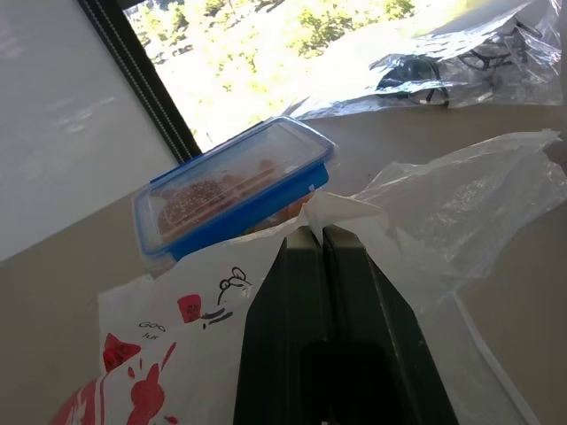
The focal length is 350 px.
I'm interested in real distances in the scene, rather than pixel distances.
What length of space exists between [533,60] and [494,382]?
403mm

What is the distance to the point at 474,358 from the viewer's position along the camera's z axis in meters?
0.22

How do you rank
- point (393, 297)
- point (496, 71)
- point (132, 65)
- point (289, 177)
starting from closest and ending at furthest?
1. point (393, 297)
2. point (289, 177)
3. point (496, 71)
4. point (132, 65)

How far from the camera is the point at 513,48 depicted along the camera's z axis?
0.42 m

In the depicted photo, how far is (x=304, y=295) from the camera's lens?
0.07m

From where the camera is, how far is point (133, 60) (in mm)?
676

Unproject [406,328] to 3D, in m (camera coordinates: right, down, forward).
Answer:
(0.022, 0.021, 0.063)

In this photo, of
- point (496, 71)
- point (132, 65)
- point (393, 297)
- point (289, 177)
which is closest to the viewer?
point (393, 297)

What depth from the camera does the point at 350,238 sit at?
0.279 ft

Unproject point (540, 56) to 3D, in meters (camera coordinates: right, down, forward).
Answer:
(0.305, -0.189, 0.410)

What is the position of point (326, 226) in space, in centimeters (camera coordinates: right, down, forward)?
(1.1, 0.3, 9.3)

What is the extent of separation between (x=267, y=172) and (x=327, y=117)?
280 millimetres

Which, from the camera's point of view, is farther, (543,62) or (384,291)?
(543,62)

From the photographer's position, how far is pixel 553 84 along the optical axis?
0.40 meters

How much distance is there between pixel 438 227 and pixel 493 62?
0.43m

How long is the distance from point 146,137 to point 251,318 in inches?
31.20

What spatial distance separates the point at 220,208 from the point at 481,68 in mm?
377

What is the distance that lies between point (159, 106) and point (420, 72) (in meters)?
0.53

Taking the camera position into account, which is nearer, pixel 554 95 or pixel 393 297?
pixel 393 297

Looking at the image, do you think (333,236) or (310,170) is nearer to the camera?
(333,236)

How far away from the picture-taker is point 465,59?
0.44m

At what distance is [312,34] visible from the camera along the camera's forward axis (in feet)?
3.49

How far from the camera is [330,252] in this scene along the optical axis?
0.08 m
